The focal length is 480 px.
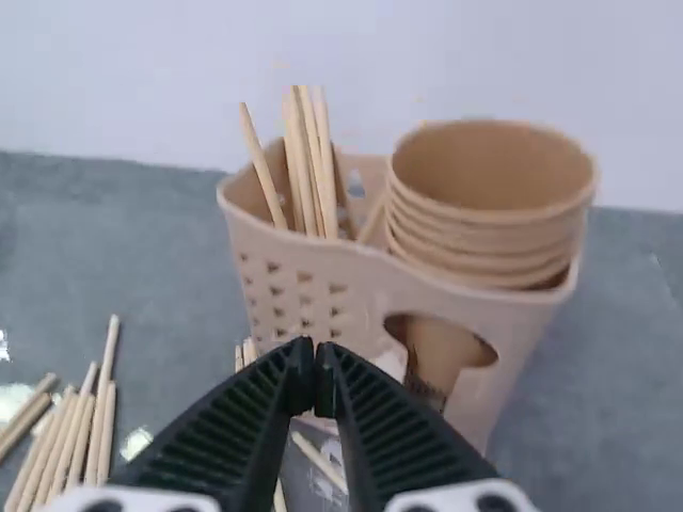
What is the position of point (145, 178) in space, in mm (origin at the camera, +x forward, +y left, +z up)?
(485, 207, 78)

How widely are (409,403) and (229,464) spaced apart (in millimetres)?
37

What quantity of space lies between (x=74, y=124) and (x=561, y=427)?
0.529 m

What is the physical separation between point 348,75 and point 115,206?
0.246 meters

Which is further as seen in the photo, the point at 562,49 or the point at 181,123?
the point at 181,123

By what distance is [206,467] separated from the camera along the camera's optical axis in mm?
78

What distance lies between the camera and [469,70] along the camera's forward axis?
0.409 meters

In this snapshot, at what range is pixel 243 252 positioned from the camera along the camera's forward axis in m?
0.213

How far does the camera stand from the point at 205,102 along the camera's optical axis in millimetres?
468

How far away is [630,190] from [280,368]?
455mm

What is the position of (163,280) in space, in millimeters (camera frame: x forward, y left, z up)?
(380, 148, -18)

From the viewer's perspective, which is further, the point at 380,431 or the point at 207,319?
the point at 207,319

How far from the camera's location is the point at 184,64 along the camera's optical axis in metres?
0.445

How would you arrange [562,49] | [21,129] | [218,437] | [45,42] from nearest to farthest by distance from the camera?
[218,437] → [562,49] → [45,42] → [21,129]

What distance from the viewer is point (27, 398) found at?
0.983ft

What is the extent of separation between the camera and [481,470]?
7.8 centimetres

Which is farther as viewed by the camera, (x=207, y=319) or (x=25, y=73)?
(x=25, y=73)

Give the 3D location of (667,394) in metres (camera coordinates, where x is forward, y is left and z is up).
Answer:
(0.314, -0.205, -0.090)

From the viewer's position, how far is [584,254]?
41.5cm

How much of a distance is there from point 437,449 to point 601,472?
0.247 meters

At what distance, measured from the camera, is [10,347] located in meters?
0.328

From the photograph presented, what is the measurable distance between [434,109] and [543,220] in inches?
12.30

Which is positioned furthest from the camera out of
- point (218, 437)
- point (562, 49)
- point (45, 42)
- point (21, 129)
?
point (21, 129)
